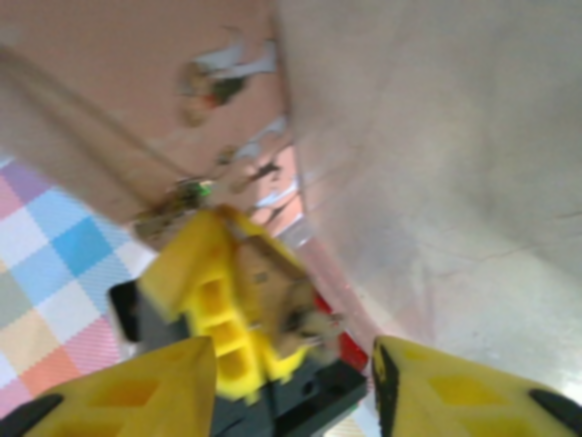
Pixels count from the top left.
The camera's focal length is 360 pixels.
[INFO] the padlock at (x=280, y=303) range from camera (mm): 101
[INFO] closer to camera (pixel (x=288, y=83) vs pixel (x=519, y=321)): pixel (x=519, y=321)
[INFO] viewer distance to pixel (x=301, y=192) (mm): 228
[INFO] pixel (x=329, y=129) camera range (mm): 133
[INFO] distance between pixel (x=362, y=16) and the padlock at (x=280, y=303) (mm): 75
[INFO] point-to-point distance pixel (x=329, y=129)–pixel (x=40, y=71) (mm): 89
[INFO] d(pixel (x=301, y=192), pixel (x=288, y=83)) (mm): 97
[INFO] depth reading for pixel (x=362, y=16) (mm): 80
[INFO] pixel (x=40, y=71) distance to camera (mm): 88
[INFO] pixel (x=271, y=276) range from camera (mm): 103
